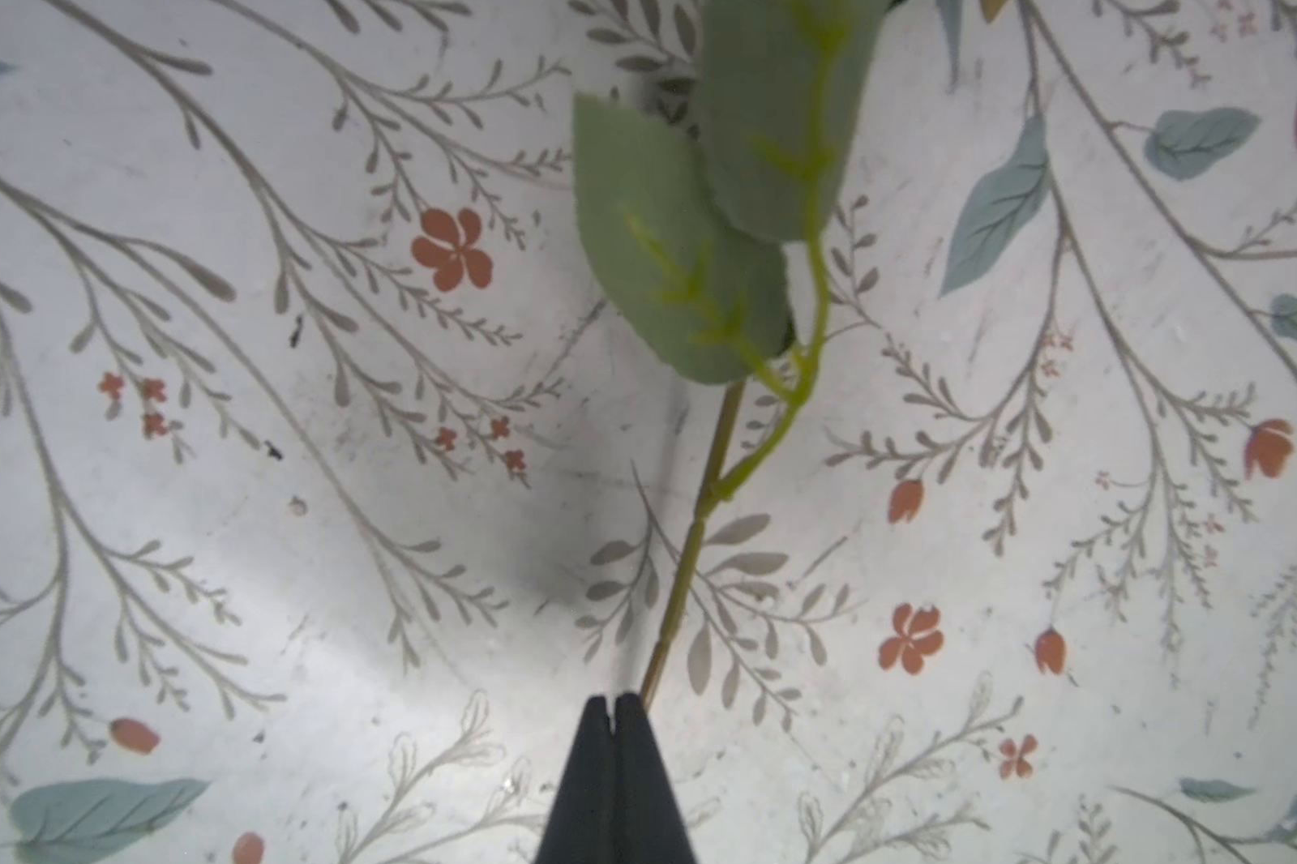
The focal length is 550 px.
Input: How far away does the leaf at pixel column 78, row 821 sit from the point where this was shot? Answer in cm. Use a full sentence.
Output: The leaf at pixel column 78, row 821 sits 10.1 cm from the camera.
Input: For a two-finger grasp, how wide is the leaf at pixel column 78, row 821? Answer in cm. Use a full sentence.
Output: The estimated width of the leaf at pixel column 78, row 821 is 1.4 cm.
